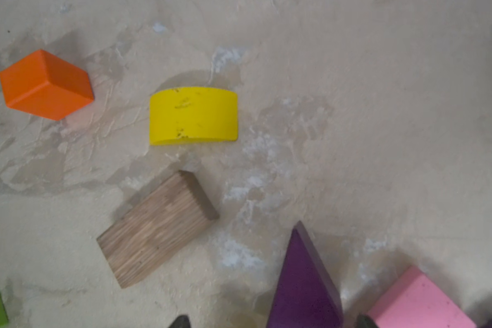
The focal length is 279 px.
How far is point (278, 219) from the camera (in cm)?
14.9
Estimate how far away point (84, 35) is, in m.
0.18
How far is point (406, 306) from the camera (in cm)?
12.1
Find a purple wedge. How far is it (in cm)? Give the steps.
Pixel: (299, 302)
Opposite edges: (274, 295), (342, 313)
Apparent size = √((342 - 274)² + (313 - 295)²) = 70 px
True size ≈ 2.9 cm
Distance from the camera = focal length × true size / apparent size = 279 × 2.9 / 70 = 11.6 cm
